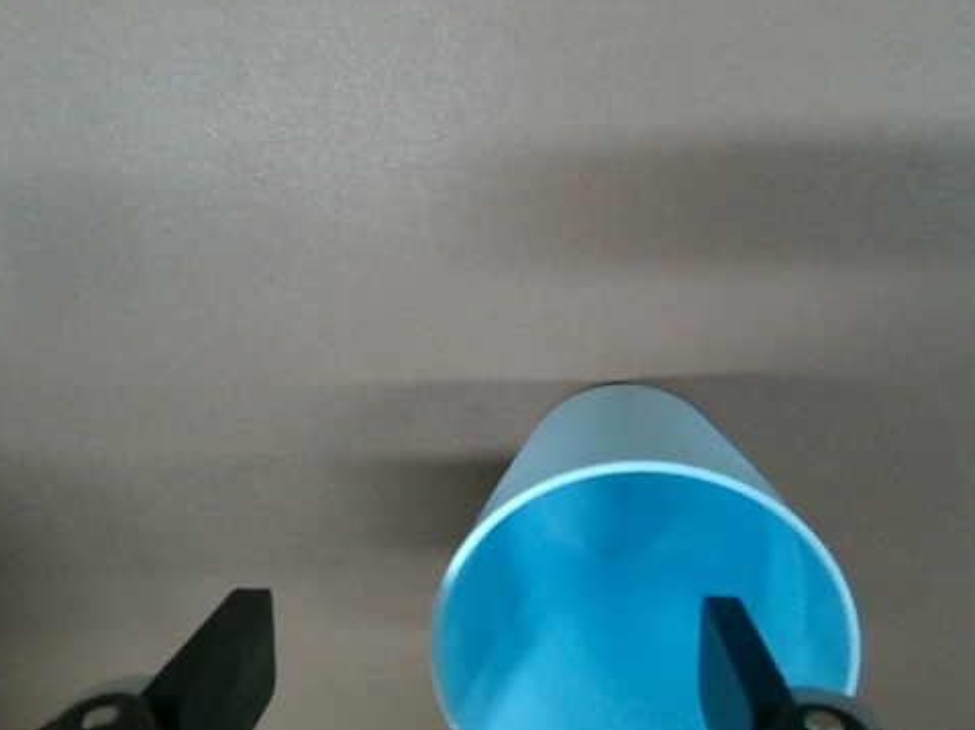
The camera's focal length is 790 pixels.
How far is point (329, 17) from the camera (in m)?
0.197
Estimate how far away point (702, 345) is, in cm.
21.1
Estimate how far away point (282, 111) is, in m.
0.203
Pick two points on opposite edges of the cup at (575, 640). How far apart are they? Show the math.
True size ~ 7.3 cm
Edge pixels: (453, 728), (778, 496)
Size in pixels = sqrt((778 - 453)**2 + (728 - 496)**2) = 399 px
